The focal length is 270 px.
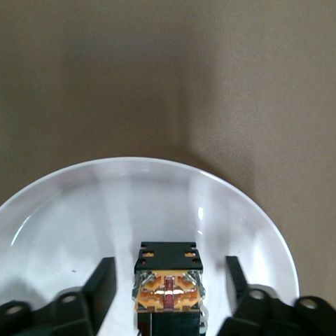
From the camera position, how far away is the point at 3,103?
143 mm

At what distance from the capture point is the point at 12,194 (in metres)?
0.154

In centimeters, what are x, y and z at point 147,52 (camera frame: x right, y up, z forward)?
(-1.0, 5.8, 13.7)

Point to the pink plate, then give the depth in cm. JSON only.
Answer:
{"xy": [46, 210], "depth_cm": 14.9}

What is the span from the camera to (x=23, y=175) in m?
0.151

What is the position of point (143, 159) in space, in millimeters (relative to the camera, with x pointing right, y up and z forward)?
(-12, 4, 134)

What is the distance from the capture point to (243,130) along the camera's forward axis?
0.145 meters

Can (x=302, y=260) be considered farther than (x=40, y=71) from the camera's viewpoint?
Yes

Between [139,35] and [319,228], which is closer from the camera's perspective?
[139,35]

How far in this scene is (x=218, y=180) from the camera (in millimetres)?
131

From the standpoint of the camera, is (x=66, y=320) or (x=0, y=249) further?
(x=0, y=249)

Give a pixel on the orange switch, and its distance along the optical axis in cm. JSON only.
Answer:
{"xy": [168, 281], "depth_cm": 13.4}

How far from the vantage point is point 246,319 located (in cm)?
8.8

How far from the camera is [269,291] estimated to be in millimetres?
150

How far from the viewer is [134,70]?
139mm

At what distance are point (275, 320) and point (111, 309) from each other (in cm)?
10.5

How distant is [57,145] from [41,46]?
0.049 meters

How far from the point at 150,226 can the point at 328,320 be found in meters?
0.094
